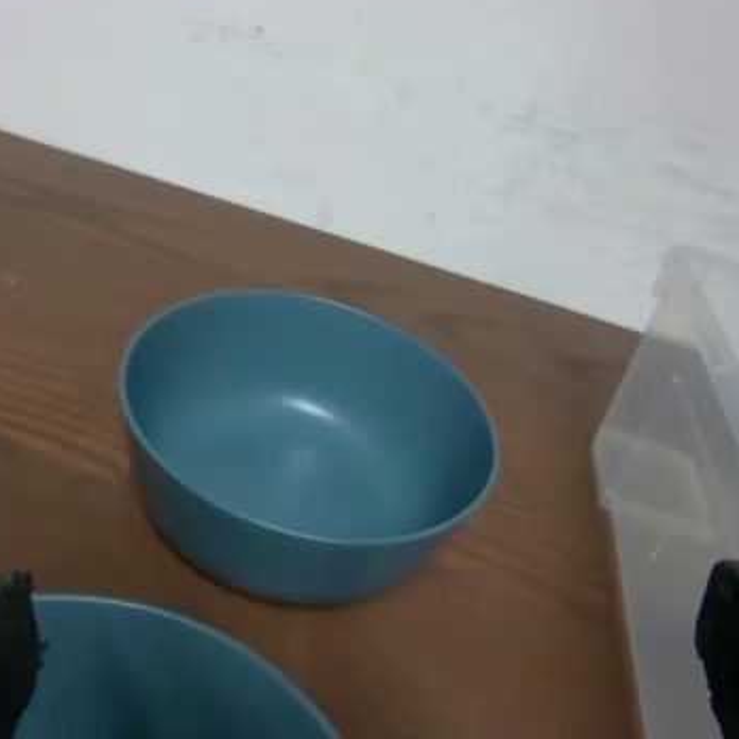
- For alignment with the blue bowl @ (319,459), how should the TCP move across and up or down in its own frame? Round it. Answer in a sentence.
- To center the blue bowl @ (319,459) on the tool axis, the gripper moves 2 centimeters left and 14 centimeters down.
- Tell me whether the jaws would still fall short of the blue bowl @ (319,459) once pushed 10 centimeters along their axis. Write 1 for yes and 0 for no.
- 1
